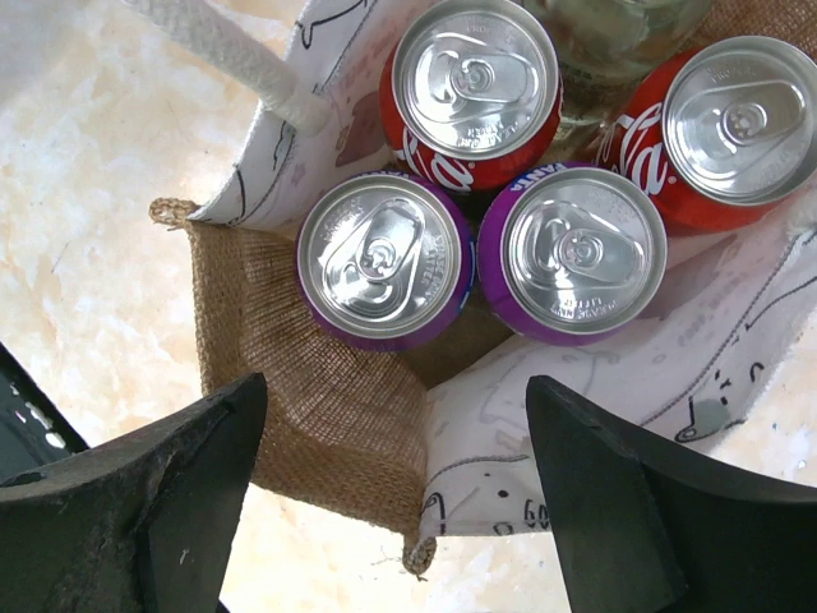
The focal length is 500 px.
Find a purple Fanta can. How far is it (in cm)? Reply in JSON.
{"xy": [571, 249], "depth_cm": 16.1}
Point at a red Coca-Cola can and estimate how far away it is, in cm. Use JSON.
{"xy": [716, 134], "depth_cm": 15.8}
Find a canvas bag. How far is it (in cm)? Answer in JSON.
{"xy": [443, 479], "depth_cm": 15.0}
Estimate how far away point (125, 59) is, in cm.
28.2
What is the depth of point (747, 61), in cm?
15.7
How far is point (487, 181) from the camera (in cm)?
17.2
